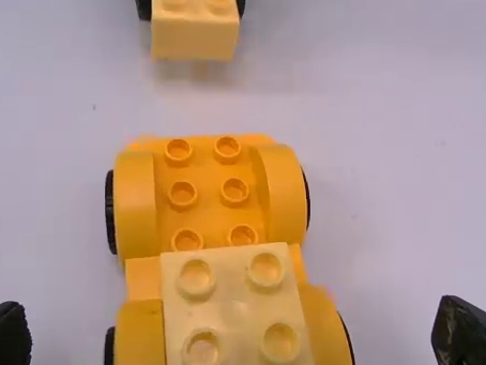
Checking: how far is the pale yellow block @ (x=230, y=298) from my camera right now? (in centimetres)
9.5 cm

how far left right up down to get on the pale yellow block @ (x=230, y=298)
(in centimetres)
Right: 0.0 cm, up: 0.5 cm

